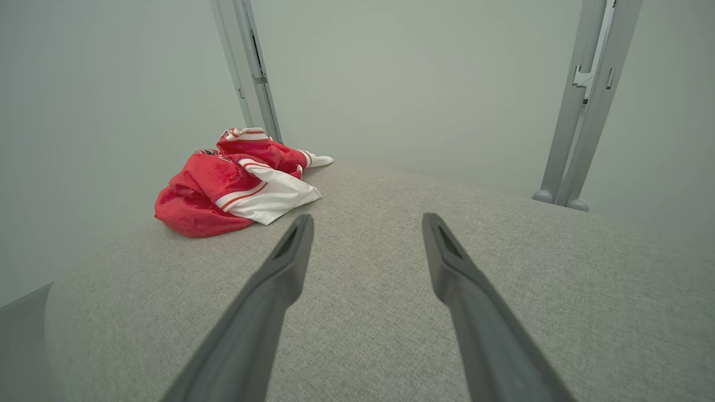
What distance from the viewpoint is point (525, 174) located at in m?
0.64

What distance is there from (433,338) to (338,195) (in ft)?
0.84

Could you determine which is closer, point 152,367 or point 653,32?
point 152,367

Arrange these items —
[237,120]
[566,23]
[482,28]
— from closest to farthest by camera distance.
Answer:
[566,23]
[482,28]
[237,120]

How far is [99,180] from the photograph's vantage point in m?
0.79

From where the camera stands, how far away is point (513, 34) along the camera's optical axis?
1.762 ft

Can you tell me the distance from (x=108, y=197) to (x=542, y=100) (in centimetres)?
118.7

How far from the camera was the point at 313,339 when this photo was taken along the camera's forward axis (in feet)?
0.71

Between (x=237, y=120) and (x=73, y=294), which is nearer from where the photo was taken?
(x=73, y=294)

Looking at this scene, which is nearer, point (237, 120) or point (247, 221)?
point (247, 221)

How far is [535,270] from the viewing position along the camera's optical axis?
24.9cm

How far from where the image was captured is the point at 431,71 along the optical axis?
670 millimetres

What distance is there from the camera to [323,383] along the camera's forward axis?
0.620 ft

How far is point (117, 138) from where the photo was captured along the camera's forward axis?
79.4 cm

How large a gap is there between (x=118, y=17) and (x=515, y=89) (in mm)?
1027

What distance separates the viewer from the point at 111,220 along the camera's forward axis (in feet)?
2.77

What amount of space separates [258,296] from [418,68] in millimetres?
732

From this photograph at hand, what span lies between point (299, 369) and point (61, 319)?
0.31m

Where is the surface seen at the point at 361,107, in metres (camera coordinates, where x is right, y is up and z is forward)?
(0.013, 0.287, 0.851)

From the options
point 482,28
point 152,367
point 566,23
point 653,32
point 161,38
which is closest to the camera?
point 152,367

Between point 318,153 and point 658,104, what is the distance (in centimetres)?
91.9

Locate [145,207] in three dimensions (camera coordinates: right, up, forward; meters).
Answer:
(-0.707, -0.023, 0.903)

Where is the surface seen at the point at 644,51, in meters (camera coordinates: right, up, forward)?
(0.472, 0.246, 0.426)
